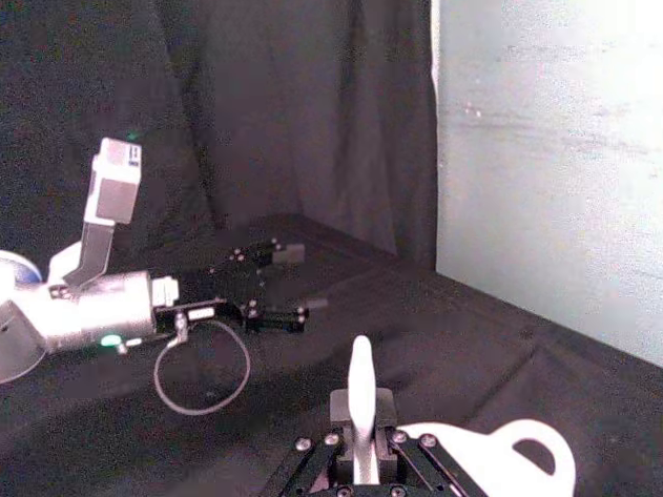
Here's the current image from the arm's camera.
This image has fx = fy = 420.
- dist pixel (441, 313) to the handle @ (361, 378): 39.6cm
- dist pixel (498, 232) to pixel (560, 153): 20.2cm
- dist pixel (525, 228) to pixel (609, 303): 19.3cm
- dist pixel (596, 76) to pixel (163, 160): 71.6cm
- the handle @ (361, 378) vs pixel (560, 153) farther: Pixel (560, 153)
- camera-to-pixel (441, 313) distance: 51.7cm
